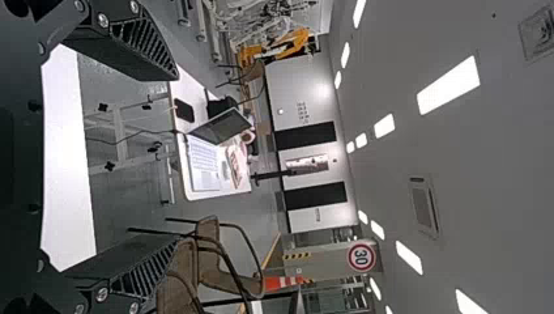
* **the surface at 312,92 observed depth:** 7.7 m
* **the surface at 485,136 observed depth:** 2.4 m
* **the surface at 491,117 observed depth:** 2.3 m
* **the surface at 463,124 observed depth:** 2.7 m
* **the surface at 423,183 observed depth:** 3.8 m
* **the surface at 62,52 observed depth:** 0.5 m
